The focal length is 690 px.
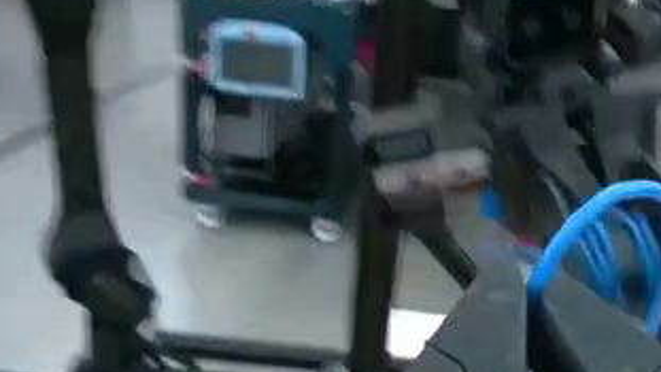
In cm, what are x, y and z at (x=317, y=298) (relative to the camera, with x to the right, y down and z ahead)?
(-2.9, 35.6, 223.0)

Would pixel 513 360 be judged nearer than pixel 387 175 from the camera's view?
Yes

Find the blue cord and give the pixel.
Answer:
(557,249)

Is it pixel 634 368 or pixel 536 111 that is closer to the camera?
pixel 634 368

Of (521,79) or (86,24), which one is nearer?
(521,79)

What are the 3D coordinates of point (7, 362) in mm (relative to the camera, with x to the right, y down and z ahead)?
(-803, 448, 1935)

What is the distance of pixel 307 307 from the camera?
2.192m

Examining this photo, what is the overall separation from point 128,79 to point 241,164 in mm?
1805

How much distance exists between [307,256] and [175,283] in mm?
449

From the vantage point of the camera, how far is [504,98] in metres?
0.271

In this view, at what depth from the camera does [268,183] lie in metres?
2.695

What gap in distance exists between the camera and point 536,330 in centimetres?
8.7

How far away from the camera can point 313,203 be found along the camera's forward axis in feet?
8.491

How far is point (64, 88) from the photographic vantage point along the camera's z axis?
0.587 m

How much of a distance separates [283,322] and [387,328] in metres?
1.516

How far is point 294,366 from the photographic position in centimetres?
72.1

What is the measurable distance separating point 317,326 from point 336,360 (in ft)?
4.637

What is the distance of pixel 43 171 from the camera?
305.0cm
